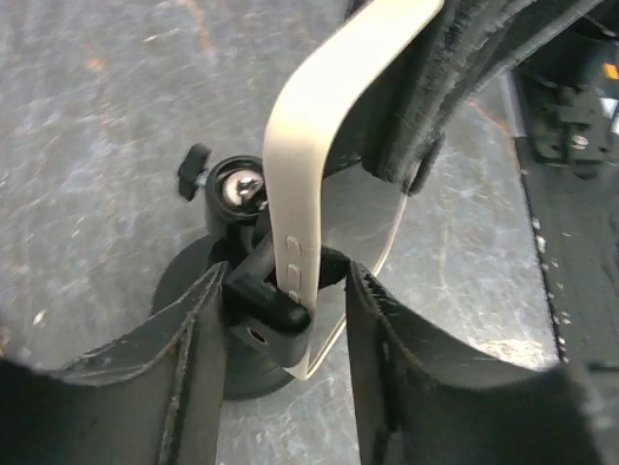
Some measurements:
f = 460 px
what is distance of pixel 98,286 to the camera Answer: 31.6 cm
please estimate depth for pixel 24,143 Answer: 36.1 cm
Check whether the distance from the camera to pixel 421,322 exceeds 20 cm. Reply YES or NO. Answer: NO
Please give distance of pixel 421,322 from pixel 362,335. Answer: 1.4 cm
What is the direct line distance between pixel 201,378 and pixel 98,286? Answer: 25.5 cm
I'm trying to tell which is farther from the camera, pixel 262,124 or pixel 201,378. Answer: pixel 262,124
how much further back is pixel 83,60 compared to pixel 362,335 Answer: 29.8 cm
